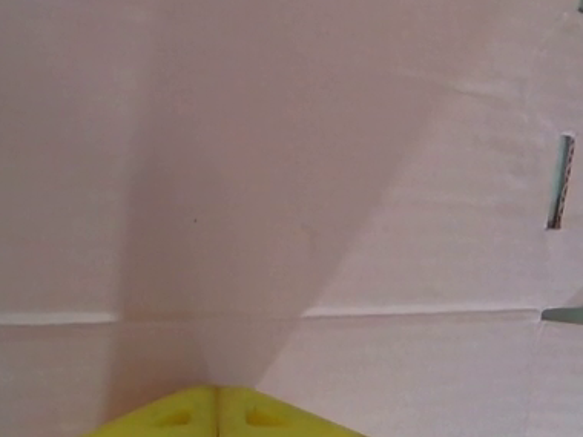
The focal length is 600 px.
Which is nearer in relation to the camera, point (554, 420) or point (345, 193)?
point (345, 193)

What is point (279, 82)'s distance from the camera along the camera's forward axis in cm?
9.6

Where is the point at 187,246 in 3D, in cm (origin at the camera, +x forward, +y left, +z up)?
(9.2, 1.6, -0.4)

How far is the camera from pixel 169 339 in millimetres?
92

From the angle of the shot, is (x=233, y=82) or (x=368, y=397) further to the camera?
(x=368, y=397)

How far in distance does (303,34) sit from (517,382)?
8.7 cm

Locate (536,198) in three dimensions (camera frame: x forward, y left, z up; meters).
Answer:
(0.131, -0.050, 0.004)

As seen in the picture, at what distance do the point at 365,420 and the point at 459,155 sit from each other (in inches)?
2.07

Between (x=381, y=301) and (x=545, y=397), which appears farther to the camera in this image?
(x=545, y=397)

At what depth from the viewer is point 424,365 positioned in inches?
4.77

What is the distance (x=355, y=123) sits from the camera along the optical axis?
10.5 centimetres

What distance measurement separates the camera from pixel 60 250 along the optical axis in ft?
0.267

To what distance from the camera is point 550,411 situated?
14.1cm

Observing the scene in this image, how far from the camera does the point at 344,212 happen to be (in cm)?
10.6

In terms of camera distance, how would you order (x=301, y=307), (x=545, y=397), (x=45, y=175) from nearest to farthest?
(x=45, y=175) < (x=301, y=307) < (x=545, y=397)

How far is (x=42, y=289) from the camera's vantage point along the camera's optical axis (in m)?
0.081

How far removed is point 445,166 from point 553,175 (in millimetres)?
30

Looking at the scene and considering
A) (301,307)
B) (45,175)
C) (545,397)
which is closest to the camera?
(45,175)

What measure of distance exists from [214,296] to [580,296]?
0.089m

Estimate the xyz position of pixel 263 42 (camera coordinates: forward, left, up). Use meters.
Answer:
(0.093, 0.005, 0.028)

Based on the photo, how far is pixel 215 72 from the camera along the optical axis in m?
0.090

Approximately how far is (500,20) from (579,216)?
0.156 ft

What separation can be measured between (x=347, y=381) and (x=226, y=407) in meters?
0.035
